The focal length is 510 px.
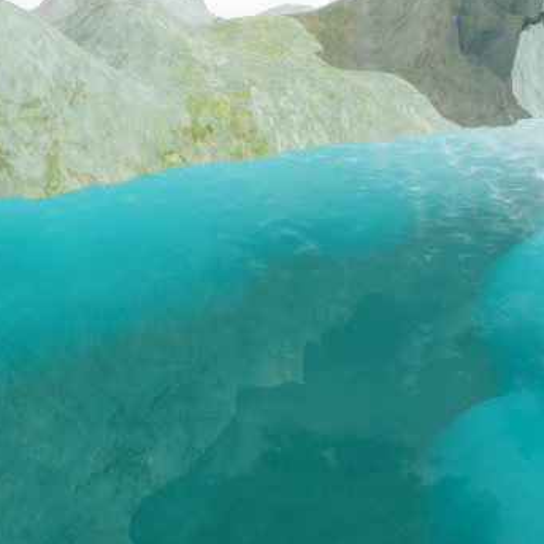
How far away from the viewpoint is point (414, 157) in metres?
34.9

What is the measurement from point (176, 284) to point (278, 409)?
21.7ft

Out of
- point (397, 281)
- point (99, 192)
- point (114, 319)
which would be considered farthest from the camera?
point (397, 281)

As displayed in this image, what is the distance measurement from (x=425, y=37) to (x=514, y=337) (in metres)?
31.7

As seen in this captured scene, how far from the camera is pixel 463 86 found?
42.3 metres

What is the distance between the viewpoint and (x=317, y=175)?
30960mm

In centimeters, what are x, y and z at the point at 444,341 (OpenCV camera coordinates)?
(781, 302, 2412)

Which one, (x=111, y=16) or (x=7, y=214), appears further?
(x=111, y=16)

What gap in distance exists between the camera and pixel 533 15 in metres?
42.3

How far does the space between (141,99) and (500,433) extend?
21.7 metres

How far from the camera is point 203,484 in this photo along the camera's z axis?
1845 cm

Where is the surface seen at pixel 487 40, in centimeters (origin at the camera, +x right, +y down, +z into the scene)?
(1825, -1983, 4234)

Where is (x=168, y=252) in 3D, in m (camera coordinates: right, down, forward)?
(-4.65, -0.95, 22.48)

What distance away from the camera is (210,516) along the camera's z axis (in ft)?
56.8

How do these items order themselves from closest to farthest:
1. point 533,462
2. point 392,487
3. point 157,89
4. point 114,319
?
point 533,462 → point 392,487 → point 114,319 → point 157,89

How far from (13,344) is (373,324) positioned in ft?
59.5

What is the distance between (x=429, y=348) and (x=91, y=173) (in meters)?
18.2

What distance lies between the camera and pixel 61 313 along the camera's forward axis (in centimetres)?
1880

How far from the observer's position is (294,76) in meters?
33.4

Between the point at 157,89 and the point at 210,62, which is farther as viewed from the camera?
the point at 210,62

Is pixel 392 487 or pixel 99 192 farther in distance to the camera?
pixel 99 192

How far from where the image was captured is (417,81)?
134 feet

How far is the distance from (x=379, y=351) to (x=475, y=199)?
15185 mm
